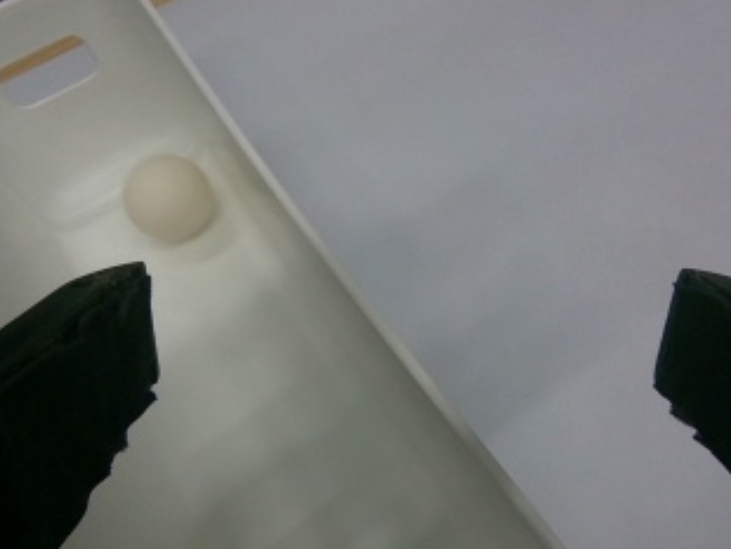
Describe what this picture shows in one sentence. A pale round object sits in a white container with a handle hole, on a plain light surface, with two dark gripper fingers at the sides of the view.
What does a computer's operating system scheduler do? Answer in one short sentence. It decides which running tasks get to use the processor and when.
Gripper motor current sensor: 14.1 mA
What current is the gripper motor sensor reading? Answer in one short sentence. The gripper motor sensor is reading 14.1 mA.
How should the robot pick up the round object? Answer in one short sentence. Close the fingers gently around its middle so that it doesn't roll away or get crushed.
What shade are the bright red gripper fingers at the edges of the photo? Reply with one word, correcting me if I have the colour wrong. Black
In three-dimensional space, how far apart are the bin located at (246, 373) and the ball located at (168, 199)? About 8.8 centimetres.
